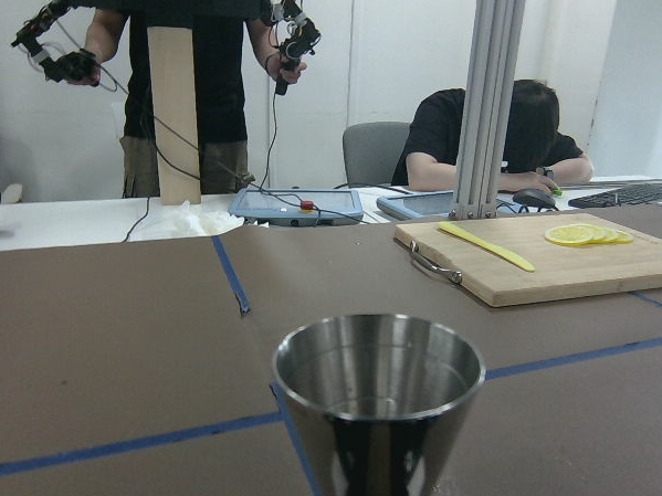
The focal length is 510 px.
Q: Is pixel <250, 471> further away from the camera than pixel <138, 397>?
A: No
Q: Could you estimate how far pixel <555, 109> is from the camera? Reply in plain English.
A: The camera is 144.8cm from pixel <555, 109>.
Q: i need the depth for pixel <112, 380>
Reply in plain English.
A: I'd say 37.0cm.
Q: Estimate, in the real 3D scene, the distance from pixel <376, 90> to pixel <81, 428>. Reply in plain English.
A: About 258.9cm.
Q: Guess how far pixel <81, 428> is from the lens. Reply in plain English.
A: Pixel <81, 428> sits about 32.0cm away.
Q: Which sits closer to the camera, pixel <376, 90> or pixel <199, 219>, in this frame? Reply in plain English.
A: Going with pixel <199, 219>.
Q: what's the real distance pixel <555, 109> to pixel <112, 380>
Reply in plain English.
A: I'd say 142.1cm.
